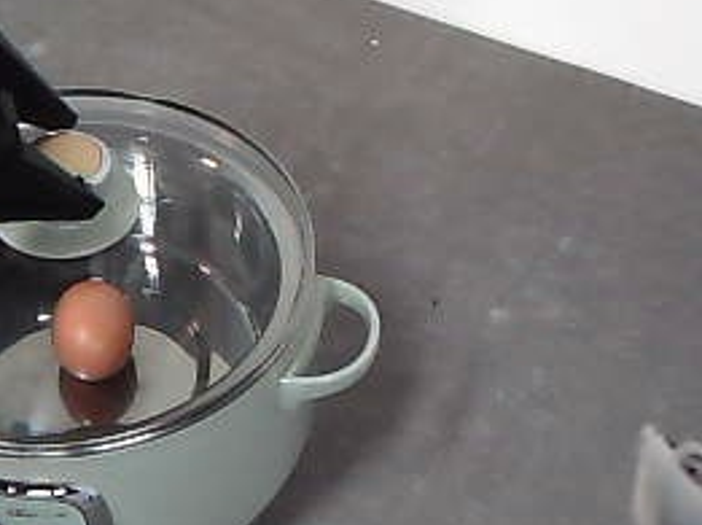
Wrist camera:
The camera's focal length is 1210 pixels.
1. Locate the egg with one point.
(98, 329)
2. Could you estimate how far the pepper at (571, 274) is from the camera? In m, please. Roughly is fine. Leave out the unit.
Not in this picture.
